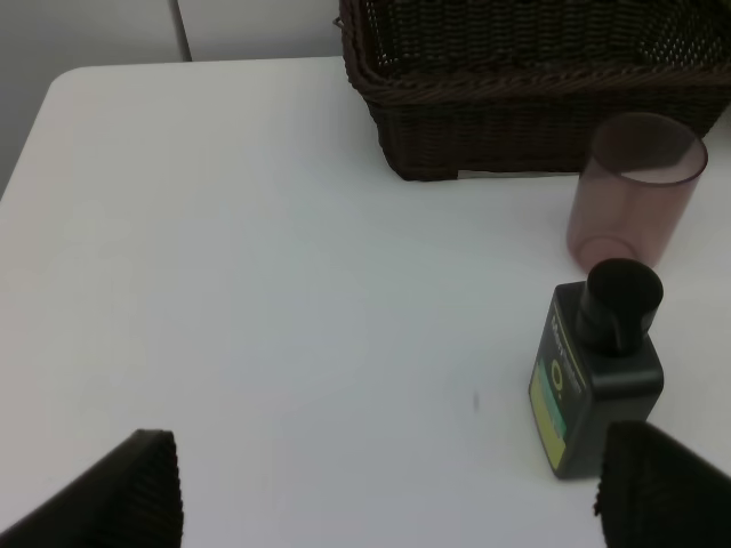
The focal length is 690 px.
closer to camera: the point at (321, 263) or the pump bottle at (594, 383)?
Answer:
pump bottle at (594, 383)
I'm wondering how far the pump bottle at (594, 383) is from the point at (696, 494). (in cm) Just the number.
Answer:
23.4
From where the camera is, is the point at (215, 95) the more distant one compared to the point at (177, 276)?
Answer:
yes
